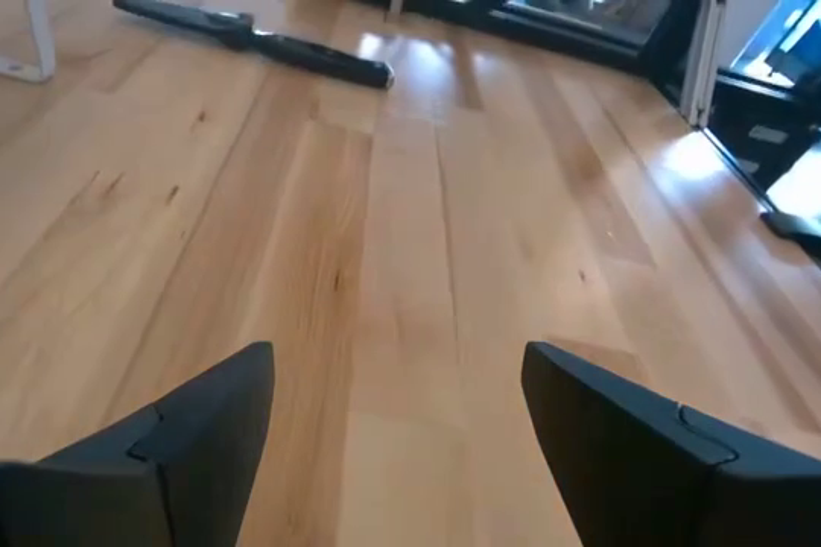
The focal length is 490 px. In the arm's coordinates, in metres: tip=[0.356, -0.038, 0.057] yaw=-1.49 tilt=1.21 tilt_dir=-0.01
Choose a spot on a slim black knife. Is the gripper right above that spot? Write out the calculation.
Slim black knife: pixel (228, 28)
Spot straight below the gripper: (347, 499)
Error right in the picture: about -0.103 m
Error up in the picture: about 0.319 m
Picture right, in the arm's axes = (cos(yaw), sin(yaw)) = (cos(-1.49), sin(-1.49)) = (0.081, -0.997)
Picture up, in the arm's axes = (-sin(yaw), cos(yaw)) = (0.997, 0.081)
Move = error right * picture right + error up * picture up = -0.103 * (0.081, -0.997) + 0.319 * (0.997, 0.081) = (0.310, 0.129) m
Target = tip + move = (0.356, -0.038) + (0.310, 0.129) = (0.666, 0.091) m
Length of the move = sqrt(0.310^2 + 0.129^2) = 0.336 m
Lined up (within 0.02 m)? 0.336 >= 0.02, so no
